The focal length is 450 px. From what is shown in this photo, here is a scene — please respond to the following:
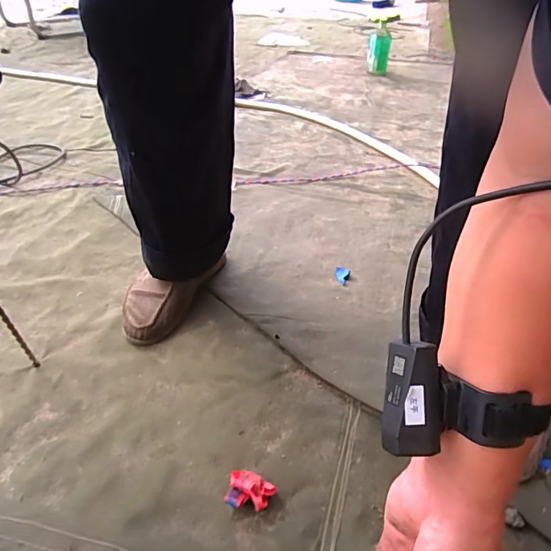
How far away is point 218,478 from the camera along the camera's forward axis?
0.499 meters

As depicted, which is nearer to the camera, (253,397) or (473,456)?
(473,456)

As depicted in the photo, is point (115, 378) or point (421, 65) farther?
point (421, 65)

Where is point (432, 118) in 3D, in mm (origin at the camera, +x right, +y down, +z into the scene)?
(545, -544, 1511)

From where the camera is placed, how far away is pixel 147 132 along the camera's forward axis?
0.498 metres

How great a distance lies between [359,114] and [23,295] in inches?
46.47

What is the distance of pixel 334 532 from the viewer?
1.454 ft

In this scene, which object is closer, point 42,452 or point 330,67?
point 42,452

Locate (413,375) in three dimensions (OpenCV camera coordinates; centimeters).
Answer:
(8.7, 6.3, 27.8)

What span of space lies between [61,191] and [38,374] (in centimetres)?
54.3

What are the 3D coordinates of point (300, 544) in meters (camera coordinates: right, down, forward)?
(0.025, 0.259, 0.438)

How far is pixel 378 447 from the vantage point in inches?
20.50

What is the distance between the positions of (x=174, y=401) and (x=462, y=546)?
1.288 feet

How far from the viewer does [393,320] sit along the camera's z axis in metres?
0.698

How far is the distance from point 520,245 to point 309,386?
400mm

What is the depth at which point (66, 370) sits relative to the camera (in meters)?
0.628

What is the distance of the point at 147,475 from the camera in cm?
50.3

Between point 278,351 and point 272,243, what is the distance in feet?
0.918

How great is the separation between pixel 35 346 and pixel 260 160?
2.357ft

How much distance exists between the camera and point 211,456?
0.518m

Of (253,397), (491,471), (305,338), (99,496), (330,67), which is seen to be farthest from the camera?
(330,67)

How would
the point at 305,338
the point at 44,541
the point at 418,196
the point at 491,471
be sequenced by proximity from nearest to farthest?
the point at 491,471
the point at 44,541
the point at 305,338
the point at 418,196

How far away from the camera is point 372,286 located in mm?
766
